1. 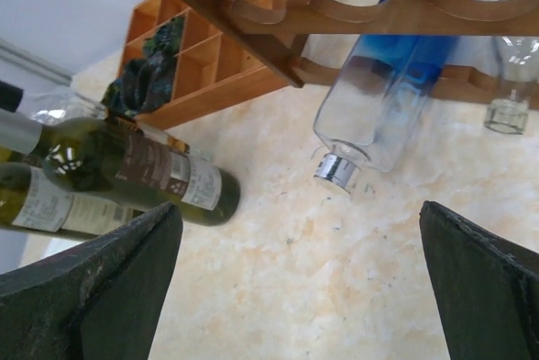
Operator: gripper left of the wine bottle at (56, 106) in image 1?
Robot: No.
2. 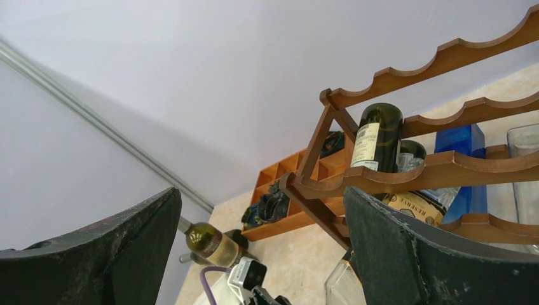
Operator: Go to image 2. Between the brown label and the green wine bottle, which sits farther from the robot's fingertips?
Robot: The green wine bottle.
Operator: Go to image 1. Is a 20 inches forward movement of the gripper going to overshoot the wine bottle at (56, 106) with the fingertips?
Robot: Yes.
